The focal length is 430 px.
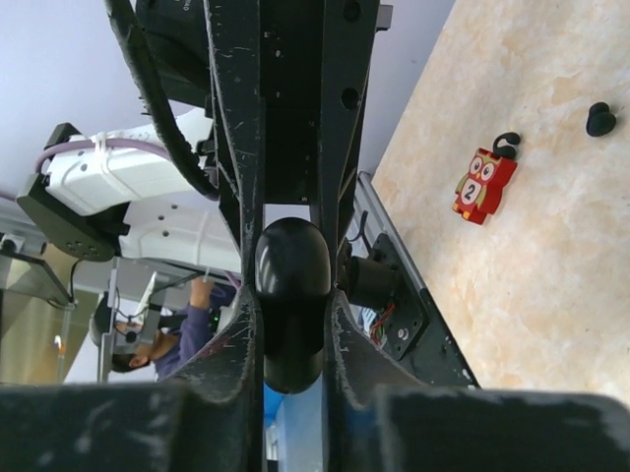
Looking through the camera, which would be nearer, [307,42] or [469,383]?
[307,42]

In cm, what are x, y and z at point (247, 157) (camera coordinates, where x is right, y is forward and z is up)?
(-2.6, 16.2, 3.0)

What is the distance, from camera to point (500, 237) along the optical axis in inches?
15.82

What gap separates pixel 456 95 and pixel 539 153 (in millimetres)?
202

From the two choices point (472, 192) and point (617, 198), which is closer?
point (617, 198)

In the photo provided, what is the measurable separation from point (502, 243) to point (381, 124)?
0.43 metres

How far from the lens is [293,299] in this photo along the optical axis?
0.408ft

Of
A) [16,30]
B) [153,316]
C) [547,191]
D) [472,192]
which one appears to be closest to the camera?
[547,191]

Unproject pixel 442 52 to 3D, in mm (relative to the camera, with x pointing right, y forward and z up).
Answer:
(187, 623, 269)

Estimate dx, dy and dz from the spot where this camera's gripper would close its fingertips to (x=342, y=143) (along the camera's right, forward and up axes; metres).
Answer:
(0.015, 0.019, 0.058)

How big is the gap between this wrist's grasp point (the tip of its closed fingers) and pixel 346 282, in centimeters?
38.1

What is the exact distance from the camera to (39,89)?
67.0 cm

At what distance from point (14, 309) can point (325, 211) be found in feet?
14.61

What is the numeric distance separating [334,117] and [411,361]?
380 mm

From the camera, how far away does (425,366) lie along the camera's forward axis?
0.46 m

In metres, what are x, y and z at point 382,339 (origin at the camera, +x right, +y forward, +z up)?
(0.088, 0.552, -0.135)

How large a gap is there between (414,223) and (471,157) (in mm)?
121

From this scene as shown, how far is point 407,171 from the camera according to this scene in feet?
2.07

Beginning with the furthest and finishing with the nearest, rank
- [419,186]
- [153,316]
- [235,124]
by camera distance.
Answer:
[153,316] → [419,186] → [235,124]

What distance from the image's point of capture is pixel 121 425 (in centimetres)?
3.1

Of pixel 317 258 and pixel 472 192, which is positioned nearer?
pixel 317 258

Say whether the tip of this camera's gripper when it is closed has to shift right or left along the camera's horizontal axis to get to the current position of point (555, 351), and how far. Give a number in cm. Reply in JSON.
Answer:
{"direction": "right", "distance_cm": 18.3}

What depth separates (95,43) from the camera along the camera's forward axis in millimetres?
638

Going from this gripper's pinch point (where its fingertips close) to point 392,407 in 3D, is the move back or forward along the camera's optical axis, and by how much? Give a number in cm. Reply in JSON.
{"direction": "back", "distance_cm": 11.6}

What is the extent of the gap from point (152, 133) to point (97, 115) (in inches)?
16.37

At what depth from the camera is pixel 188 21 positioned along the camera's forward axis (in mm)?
242

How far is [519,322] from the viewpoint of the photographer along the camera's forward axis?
0.35 metres
